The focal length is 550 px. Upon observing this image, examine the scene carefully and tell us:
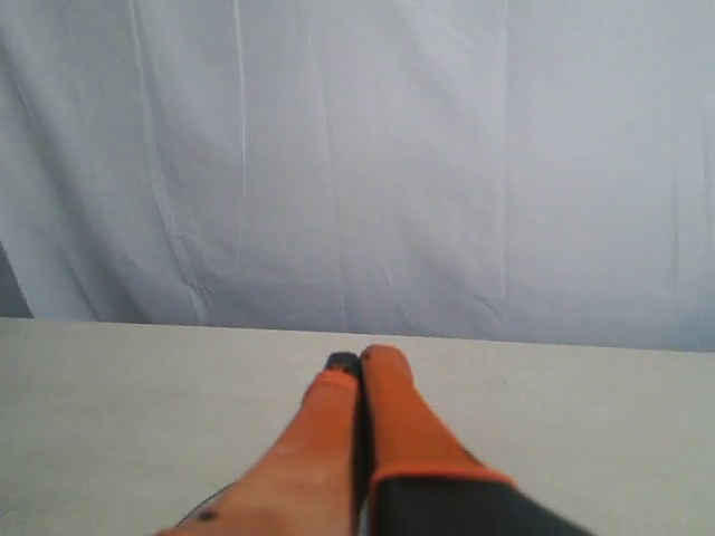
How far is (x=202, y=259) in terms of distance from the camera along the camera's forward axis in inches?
33.47

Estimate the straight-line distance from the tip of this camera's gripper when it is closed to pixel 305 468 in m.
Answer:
0.05

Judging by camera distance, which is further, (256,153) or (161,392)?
(256,153)

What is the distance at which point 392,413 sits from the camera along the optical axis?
88mm

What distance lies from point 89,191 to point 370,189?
42.4 centimetres

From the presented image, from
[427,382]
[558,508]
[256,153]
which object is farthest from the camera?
[256,153]

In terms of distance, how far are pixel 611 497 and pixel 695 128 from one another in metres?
0.47

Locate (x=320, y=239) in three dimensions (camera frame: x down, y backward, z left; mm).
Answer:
(-12, -808, 53)

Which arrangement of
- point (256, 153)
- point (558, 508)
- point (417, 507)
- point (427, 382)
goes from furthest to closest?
point (256, 153) > point (427, 382) > point (558, 508) > point (417, 507)

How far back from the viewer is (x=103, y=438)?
0.57 metres

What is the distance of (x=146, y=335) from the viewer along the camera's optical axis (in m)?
0.79

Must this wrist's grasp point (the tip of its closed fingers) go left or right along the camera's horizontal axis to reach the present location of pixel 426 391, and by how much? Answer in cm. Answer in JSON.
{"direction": "right", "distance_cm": 7.8}

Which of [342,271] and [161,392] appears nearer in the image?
[161,392]

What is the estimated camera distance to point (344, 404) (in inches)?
3.60

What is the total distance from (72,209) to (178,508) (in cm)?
54.6

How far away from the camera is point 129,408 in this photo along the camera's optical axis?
0.62 metres

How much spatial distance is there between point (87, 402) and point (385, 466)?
65.9cm

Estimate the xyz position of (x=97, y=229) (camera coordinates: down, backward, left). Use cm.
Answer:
(-2.8, -85.6, 39.8)

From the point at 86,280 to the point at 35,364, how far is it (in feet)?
0.64

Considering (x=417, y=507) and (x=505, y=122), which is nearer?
(x=417, y=507)

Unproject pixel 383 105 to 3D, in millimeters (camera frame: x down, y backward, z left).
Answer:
(-187, -726, -36)

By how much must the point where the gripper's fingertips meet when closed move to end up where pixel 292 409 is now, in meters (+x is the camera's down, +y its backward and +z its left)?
(0.143, -0.482, 0.071)

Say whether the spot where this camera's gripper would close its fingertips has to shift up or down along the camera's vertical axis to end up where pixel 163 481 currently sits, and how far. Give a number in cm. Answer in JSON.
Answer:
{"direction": "down", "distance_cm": 18.0}

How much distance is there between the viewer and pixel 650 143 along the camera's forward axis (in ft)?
2.29

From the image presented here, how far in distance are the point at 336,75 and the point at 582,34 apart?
0.990ft

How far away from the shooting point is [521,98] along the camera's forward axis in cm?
69.9

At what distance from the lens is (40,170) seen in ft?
2.72
